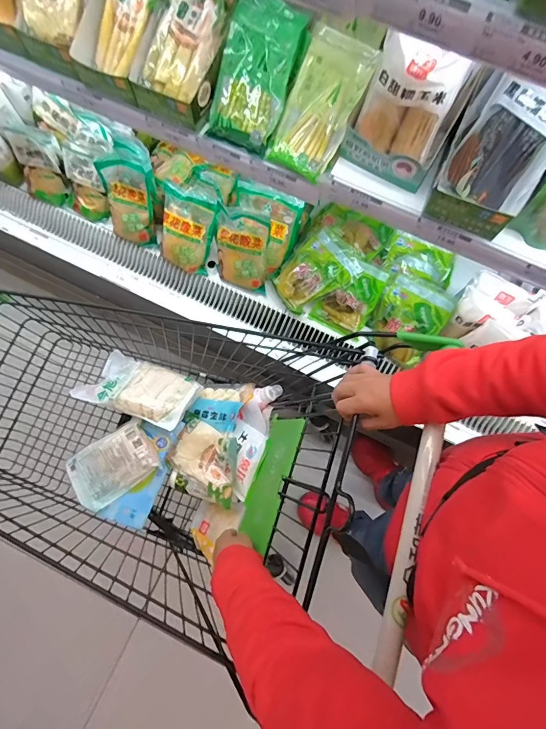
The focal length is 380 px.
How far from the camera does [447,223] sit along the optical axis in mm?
668

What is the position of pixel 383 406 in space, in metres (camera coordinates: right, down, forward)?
(0.144, 0.055, 0.498)

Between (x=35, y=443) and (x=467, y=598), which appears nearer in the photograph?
(x=467, y=598)

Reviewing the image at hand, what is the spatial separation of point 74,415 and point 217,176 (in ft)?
2.383

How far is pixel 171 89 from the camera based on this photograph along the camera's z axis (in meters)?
0.697

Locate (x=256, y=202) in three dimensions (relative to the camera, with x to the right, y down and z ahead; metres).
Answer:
(-0.045, -0.426, 1.004)

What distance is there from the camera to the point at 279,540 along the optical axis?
1.038 metres

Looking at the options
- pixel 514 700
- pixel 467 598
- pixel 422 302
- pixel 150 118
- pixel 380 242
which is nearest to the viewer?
pixel 514 700

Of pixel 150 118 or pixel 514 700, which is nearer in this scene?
pixel 514 700

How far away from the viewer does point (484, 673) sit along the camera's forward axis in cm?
20.9

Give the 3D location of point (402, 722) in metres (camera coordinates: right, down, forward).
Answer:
(0.078, 0.215, 0.229)

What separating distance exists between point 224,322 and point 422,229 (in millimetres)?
544

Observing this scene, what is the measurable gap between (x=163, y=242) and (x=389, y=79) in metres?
0.653

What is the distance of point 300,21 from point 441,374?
2.142 ft

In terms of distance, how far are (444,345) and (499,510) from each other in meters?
0.277

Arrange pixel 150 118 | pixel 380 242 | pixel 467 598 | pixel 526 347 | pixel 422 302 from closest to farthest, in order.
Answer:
pixel 467 598 < pixel 526 347 < pixel 150 118 < pixel 422 302 < pixel 380 242

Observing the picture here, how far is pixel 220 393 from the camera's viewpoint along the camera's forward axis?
955 mm

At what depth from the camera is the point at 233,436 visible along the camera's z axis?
881 millimetres

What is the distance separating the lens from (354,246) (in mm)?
993

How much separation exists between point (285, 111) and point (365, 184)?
0.677 feet

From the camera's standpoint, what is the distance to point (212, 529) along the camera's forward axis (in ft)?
2.918

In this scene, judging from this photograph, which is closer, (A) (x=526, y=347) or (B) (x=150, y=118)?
(A) (x=526, y=347)

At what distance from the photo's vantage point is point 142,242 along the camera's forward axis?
3.436 ft
